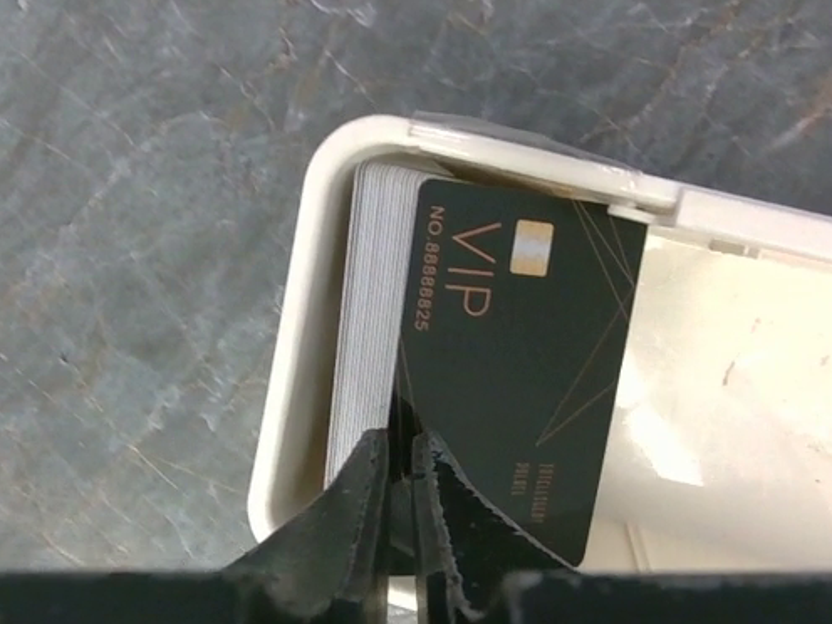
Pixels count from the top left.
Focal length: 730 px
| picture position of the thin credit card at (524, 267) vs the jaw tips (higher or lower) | higher |
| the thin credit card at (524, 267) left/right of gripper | right |
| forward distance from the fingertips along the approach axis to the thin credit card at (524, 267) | 2.7 cm |
